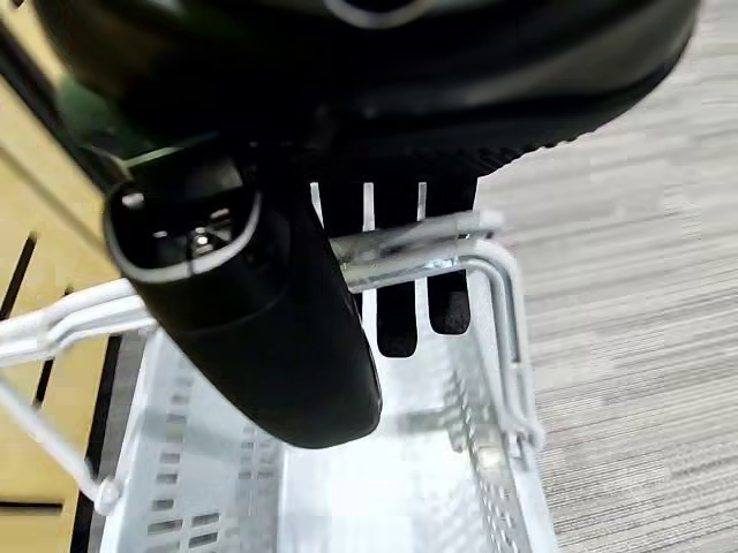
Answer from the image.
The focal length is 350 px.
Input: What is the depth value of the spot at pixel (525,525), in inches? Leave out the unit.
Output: 7.5
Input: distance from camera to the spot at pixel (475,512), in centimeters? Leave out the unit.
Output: 26.5
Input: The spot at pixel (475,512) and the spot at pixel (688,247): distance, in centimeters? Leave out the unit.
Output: 78.9
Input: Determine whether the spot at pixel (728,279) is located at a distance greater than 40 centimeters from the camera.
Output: yes
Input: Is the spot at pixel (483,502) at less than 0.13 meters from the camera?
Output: no
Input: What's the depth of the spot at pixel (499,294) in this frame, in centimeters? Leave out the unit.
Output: 10.5
